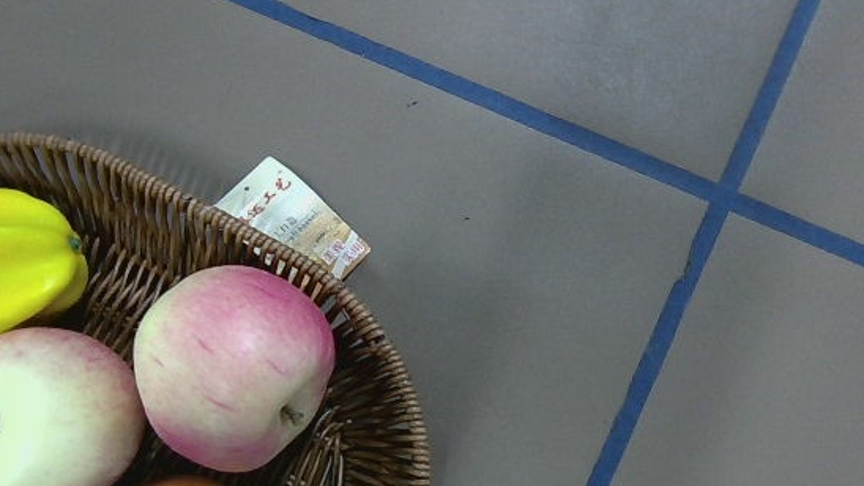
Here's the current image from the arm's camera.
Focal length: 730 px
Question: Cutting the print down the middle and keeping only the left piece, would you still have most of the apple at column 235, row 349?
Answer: yes

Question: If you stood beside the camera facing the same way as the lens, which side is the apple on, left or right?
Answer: left

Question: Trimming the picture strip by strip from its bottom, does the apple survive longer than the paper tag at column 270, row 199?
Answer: no

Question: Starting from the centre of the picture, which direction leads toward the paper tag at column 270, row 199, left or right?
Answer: left

